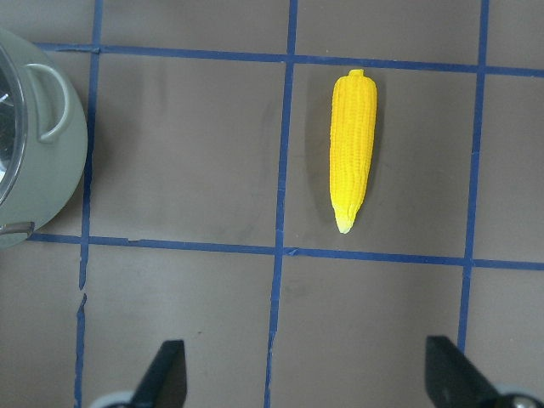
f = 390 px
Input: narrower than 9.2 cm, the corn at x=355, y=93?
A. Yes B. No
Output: A
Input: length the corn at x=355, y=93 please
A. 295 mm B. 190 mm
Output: B
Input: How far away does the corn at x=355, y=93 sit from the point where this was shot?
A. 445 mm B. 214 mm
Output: A
